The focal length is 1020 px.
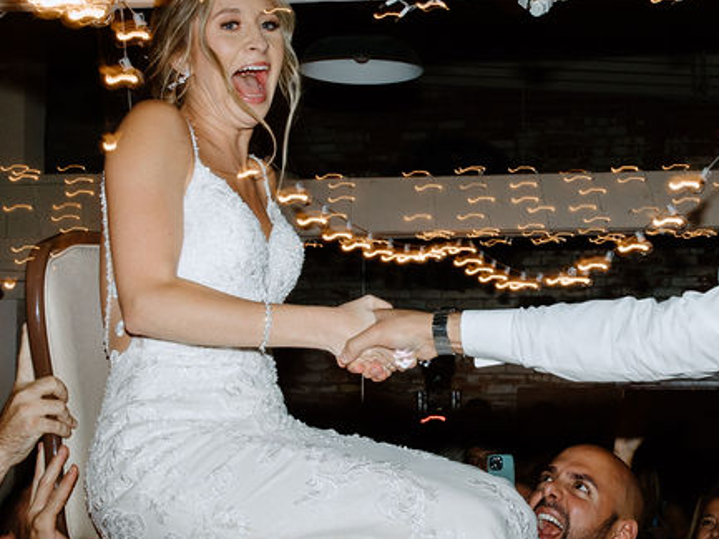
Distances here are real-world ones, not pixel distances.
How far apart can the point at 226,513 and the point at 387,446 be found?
0.39 meters

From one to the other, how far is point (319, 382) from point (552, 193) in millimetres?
3094

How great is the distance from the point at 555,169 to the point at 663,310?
7494 mm

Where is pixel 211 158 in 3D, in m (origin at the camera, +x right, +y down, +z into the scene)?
(-0.31, -0.24, 2.26)

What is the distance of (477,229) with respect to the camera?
754 centimetres

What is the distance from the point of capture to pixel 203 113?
2.31m

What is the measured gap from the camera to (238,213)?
7.13ft

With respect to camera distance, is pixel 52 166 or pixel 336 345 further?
pixel 52 166

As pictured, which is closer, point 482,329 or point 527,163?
point 482,329

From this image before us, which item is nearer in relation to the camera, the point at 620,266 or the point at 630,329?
the point at 630,329

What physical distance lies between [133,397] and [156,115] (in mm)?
578

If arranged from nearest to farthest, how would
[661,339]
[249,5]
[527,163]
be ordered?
[661,339]
[249,5]
[527,163]

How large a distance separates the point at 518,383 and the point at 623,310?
7203 millimetres

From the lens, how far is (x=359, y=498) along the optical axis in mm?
1826

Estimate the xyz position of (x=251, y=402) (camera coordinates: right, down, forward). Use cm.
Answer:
(-21, 26, 206)

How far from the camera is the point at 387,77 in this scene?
17.9ft

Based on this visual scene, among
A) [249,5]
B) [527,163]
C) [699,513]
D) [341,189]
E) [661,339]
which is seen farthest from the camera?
[527,163]

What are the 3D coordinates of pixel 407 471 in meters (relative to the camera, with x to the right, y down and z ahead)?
(0.09, 0.37, 1.87)

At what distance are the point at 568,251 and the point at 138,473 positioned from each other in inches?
296

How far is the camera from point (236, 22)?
2.26 meters

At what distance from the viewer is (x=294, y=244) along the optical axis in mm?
2398

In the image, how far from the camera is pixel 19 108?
7.67 m

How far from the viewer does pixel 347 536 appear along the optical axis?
5.94 ft
